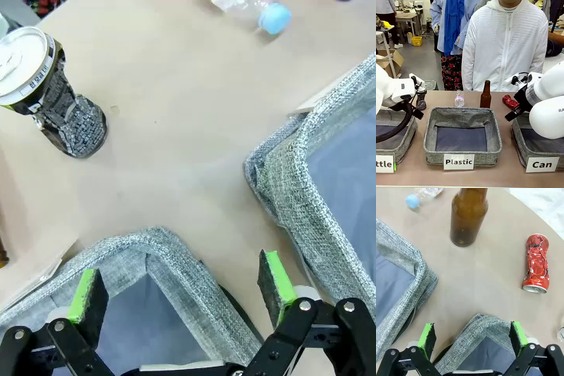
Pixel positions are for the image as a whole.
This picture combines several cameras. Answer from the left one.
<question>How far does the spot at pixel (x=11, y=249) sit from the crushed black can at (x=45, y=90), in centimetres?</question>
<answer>19.2</answer>
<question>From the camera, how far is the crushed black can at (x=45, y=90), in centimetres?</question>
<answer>15.4</answer>
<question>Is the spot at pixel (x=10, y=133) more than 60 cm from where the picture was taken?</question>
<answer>No</answer>
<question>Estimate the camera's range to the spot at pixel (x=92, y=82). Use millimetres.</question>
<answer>270</answer>
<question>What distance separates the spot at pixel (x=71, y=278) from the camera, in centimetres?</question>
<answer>17.4</answer>
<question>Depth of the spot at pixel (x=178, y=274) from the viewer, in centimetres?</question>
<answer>17.3</answer>
